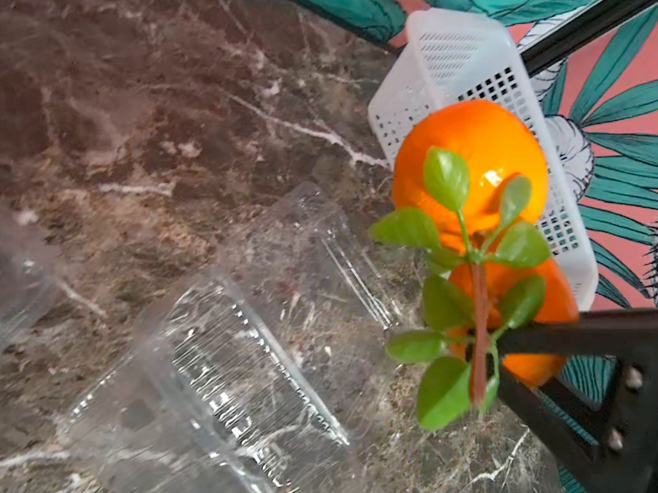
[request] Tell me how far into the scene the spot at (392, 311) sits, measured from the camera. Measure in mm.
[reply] 435
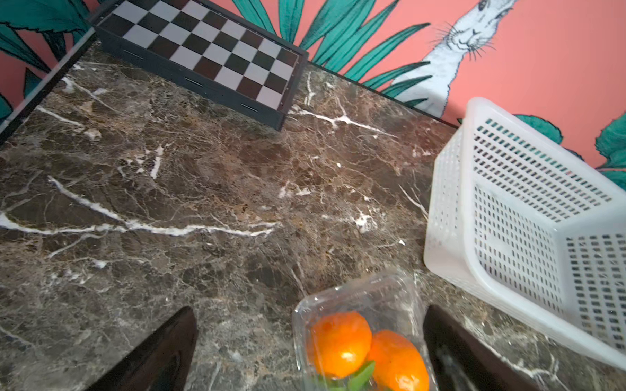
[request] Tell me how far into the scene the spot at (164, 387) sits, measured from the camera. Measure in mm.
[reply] 80
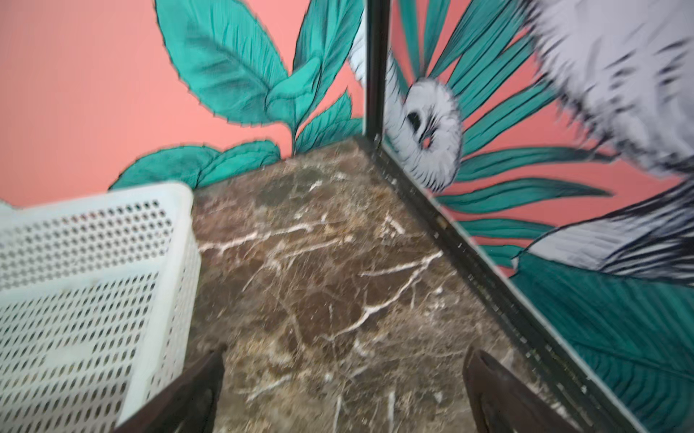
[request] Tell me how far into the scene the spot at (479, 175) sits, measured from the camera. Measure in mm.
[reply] 335
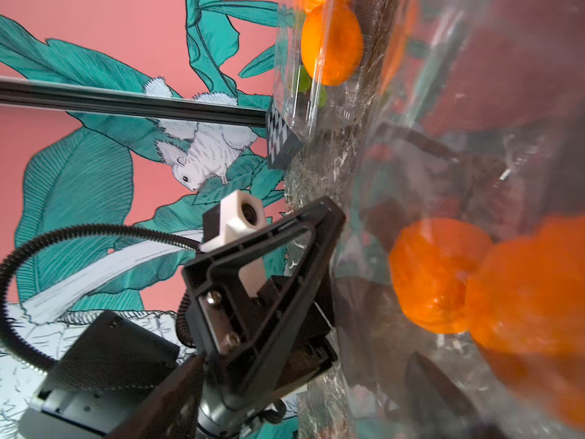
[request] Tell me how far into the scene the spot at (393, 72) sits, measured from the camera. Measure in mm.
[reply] 212
